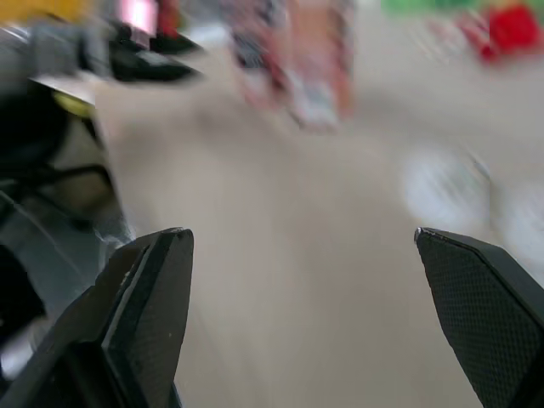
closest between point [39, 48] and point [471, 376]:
point [471, 376]
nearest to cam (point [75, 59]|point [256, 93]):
point [75, 59]
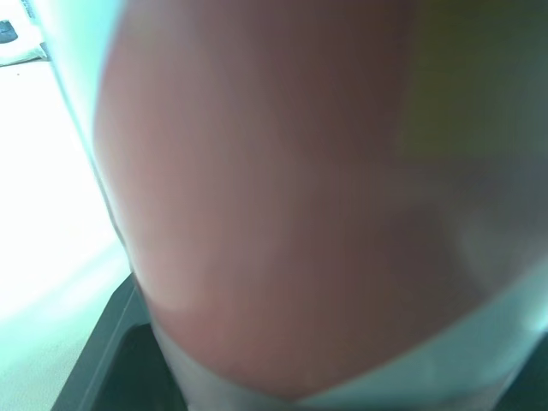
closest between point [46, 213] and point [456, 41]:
point [456, 41]
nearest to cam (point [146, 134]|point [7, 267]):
point [146, 134]
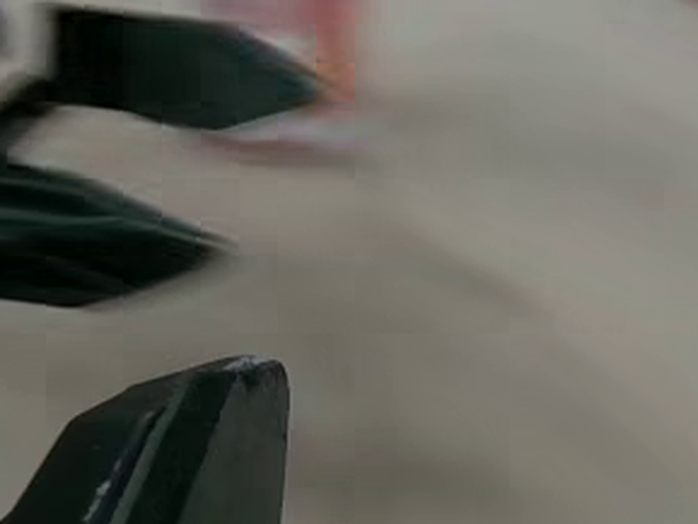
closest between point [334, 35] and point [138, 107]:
point [138, 107]
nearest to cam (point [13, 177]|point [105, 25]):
point [13, 177]
